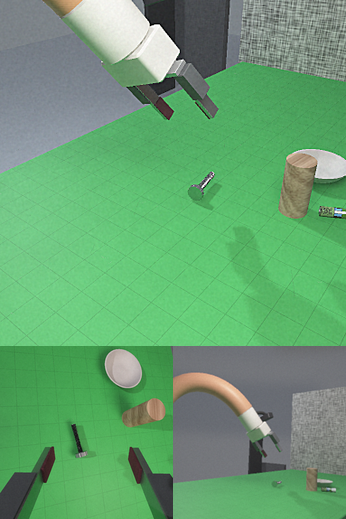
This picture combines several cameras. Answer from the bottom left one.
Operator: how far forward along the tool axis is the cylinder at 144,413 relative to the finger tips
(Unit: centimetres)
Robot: 10.8 cm
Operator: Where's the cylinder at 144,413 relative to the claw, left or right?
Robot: right
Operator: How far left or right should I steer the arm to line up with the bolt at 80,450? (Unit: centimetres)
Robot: left 2.1 cm
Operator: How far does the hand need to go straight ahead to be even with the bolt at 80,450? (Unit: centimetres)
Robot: 9.1 cm
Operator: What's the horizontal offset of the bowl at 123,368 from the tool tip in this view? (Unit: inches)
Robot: right 2.9 in
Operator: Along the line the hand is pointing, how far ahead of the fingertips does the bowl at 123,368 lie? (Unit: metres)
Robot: 0.235 m
